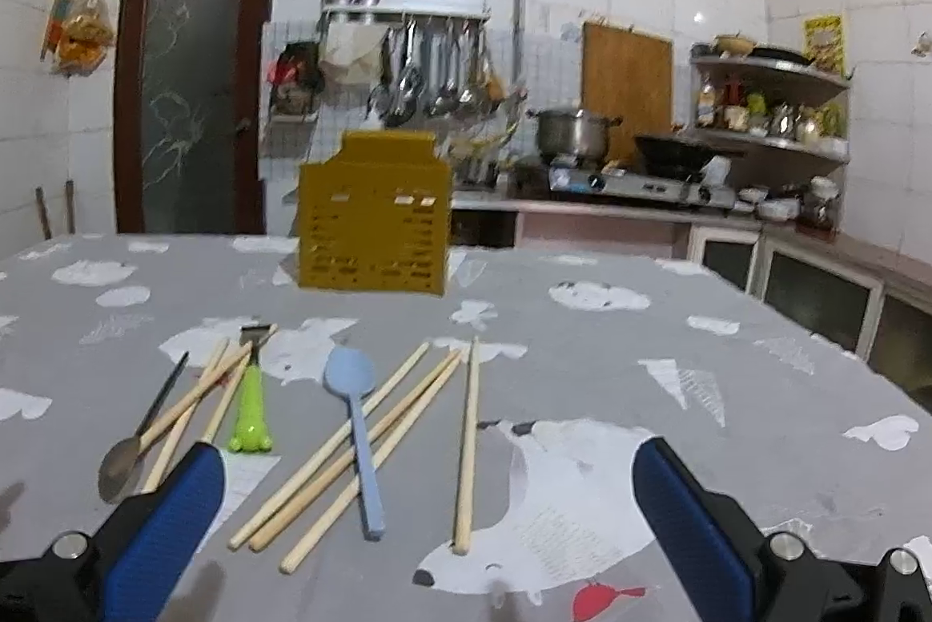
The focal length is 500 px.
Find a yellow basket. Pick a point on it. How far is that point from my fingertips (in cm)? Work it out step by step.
Where the fingertips would meet: at (429, 433), depth ≈ 12.9 cm
Yellow basket: at (373, 206), depth ≈ 47.5 cm
Forward = object depth − fingertip depth = 47.5 − 12.9 = 34.6 cm
Right of the fingertips ≈ -5.2 cm
Down from the fingertips ≈ -12.5 cm
Total distance = √(forward² + right² + down²) = √(34.6² + (-5.2)² + (-12.5)²) = 37.2 cm
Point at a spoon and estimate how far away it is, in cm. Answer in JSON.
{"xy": [351, 377], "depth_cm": 31.3}
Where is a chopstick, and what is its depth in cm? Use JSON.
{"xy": [346, 496], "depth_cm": 20.6}
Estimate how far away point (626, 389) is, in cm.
31.8
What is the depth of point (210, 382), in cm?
28.5
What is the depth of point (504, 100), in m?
1.686
